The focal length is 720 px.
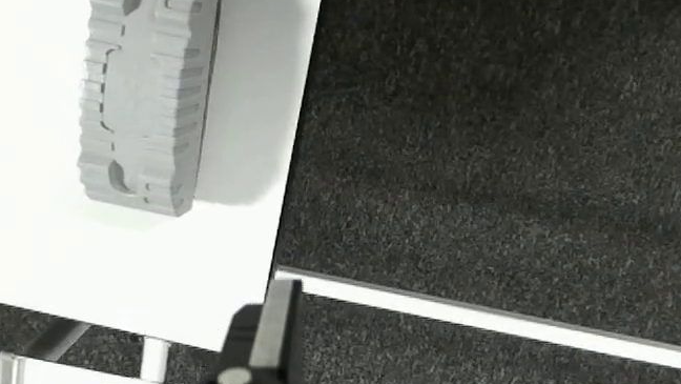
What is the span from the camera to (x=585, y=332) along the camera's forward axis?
100.5cm

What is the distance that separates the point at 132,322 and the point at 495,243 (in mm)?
837

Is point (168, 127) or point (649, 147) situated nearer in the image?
point (168, 127)

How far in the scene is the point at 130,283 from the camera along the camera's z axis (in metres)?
0.46

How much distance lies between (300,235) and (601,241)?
1.660ft

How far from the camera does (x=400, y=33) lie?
1.13m

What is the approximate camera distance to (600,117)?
1.14 meters

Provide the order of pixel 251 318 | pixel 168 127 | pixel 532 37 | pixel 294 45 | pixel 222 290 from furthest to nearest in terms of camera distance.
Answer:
pixel 532 37
pixel 222 290
pixel 294 45
pixel 168 127
pixel 251 318

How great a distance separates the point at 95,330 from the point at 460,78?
76.7 centimetres

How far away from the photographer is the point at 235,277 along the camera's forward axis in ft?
1.48

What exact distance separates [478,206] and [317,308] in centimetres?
33.3

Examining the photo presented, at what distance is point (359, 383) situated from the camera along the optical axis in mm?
1293

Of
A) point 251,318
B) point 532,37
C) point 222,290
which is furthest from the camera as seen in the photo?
point 532,37

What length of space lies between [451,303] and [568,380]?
38.6 centimetres

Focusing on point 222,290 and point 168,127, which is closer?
point 168,127

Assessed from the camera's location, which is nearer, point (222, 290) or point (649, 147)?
point (222, 290)

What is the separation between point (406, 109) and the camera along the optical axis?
1.16 metres

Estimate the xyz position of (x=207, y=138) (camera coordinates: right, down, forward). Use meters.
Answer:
(-0.078, -0.031, 0.429)

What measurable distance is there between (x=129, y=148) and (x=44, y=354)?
1.357 ft

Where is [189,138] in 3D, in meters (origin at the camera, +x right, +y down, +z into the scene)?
(-0.081, -0.029, 0.390)

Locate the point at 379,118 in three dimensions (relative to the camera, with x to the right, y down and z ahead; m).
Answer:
(0.065, -0.118, 1.166)

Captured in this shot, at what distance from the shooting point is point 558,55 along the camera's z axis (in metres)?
1.12

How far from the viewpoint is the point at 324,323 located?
1.27 metres
